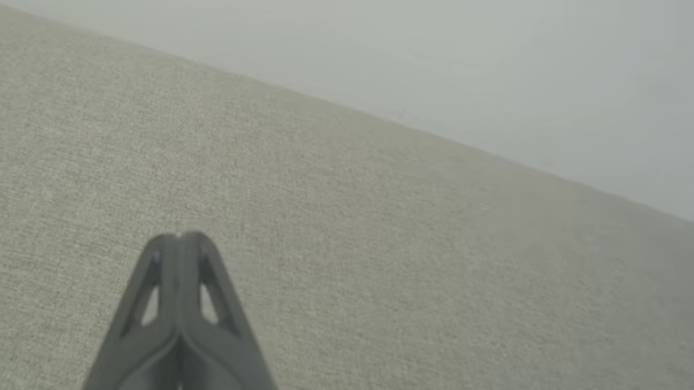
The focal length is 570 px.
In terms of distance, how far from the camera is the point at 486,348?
29.5cm

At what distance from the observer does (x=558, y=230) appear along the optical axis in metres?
0.439

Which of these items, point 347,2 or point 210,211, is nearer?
point 210,211

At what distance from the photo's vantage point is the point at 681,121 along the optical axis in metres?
0.790

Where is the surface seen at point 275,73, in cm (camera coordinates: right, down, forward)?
(-8.5, -14.8, 67.9)

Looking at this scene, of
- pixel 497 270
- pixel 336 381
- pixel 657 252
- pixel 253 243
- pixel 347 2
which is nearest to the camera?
pixel 336 381

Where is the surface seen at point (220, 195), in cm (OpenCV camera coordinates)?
(-6.8, 0.0, 30.2)

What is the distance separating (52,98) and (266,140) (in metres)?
0.141

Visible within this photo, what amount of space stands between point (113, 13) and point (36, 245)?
1.556 feet

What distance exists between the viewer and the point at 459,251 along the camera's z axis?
35.5cm

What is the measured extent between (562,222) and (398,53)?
12.43 inches

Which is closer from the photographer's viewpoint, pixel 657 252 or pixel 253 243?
pixel 253 243

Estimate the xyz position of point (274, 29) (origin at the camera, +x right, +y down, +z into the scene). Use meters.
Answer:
(-0.082, -0.192, 0.650)

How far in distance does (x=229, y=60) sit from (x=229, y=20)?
47 mm

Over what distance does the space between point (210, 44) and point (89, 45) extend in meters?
0.250

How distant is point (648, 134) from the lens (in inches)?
31.35

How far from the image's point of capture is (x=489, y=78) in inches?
28.54

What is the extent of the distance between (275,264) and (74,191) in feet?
0.349

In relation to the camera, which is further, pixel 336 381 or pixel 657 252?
pixel 657 252

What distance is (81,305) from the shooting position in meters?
0.207

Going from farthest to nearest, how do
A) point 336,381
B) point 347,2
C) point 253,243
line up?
point 347,2 > point 253,243 > point 336,381

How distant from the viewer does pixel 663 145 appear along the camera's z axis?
2.653ft

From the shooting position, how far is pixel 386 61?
69.4 cm
